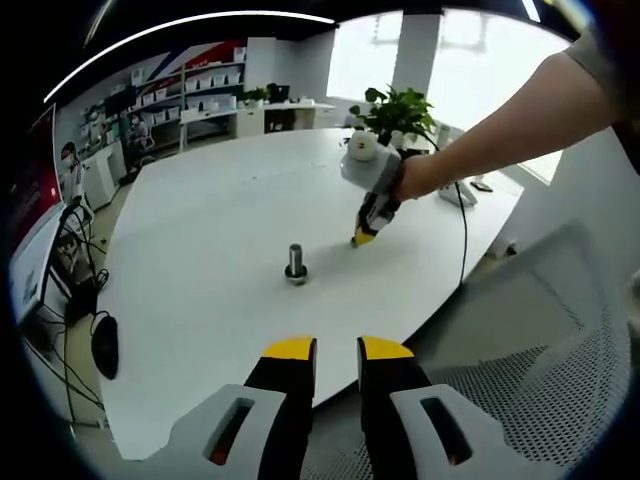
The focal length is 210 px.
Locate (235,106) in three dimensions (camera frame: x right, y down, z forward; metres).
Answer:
(-1.528, -2.137, 2.534)

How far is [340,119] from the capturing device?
3.746 metres

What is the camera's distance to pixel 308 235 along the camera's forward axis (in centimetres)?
42.8

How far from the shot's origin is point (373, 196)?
14.08 inches

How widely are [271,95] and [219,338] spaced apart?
4.051 metres

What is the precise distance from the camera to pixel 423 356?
255 mm

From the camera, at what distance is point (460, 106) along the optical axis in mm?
2009

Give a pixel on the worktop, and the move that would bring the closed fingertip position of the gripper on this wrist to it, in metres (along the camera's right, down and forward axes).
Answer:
(210, 200), offset (-0.331, -0.168, 0.374)

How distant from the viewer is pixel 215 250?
366 mm

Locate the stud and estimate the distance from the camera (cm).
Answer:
[295, 263], 31.0 cm

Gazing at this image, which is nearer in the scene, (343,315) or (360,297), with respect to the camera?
(343,315)

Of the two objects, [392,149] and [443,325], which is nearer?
[392,149]

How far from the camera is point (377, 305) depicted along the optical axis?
0.318 meters

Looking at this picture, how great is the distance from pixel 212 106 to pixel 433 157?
3611mm

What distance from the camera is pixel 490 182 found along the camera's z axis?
995mm

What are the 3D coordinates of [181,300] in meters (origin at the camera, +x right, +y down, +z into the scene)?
(-0.250, 0.093, 0.274)

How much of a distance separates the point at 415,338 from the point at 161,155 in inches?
197.54

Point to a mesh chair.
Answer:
(540, 341)

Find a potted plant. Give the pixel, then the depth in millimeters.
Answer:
(397,112), 796 millimeters

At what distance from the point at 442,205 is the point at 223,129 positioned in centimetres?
515.3

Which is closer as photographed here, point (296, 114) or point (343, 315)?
point (343, 315)
